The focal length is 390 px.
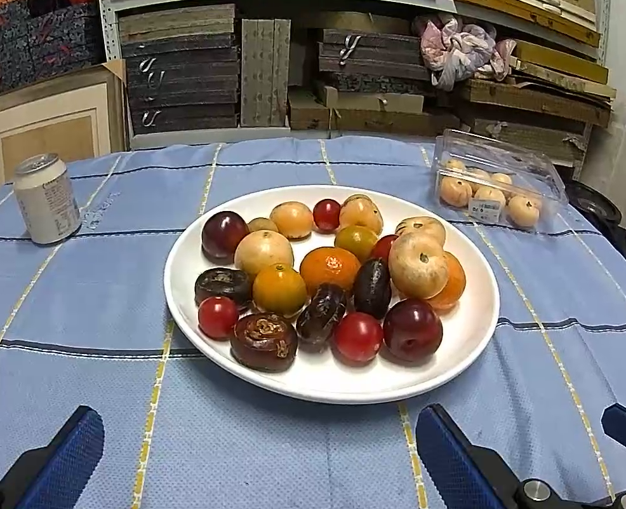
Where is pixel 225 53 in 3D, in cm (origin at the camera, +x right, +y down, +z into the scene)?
(-26.9, -68.4, 116.8)

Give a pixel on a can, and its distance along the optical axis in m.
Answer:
(47, 208), 0.340 m

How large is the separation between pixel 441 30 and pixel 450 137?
1.00 metres

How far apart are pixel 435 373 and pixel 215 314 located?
5.77 inches

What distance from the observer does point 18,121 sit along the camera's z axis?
3.391 ft

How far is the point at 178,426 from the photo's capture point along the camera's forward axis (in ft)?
0.69

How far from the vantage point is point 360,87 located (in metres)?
1.26

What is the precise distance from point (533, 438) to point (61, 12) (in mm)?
1639

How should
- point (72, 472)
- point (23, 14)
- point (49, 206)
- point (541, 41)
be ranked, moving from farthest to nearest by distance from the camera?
point (541, 41)
point (23, 14)
point (49, 206)
point (72, 472)

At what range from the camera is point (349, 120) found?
1307 millimetres

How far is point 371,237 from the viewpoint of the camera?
0.32 meters

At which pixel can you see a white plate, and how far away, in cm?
[469, 348], 23.8 cm

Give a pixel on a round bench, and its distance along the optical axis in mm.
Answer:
[259,501], 177 mm

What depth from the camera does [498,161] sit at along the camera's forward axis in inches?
17.44

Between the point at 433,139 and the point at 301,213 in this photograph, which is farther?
the point at 433,139

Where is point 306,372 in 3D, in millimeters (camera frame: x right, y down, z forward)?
(-3, 75, 241)

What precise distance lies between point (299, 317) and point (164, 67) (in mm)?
1238

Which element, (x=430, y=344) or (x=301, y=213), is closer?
(x=430, y=344)

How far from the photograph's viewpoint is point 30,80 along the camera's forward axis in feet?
3.58

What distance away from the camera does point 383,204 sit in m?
0.39
